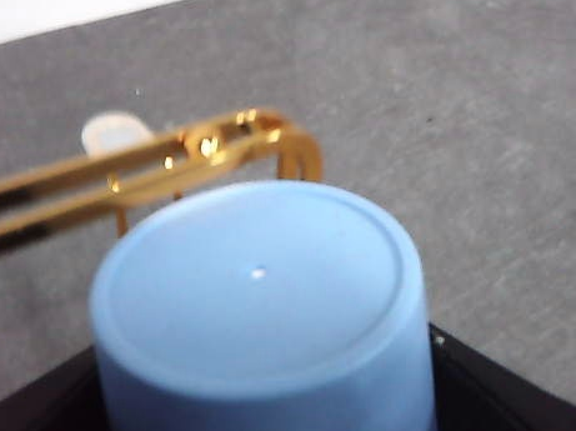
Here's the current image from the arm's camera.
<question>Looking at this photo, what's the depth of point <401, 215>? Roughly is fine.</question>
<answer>37 centimetres.</answer>
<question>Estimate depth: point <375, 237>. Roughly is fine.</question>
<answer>10 centimetres.</answer>
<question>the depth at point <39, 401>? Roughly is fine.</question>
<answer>9 centimetres.</answer>
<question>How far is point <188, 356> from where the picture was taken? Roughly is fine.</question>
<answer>8 centimetres.</answer>
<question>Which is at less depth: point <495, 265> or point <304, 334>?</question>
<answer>Point <304, 334>.</answer>
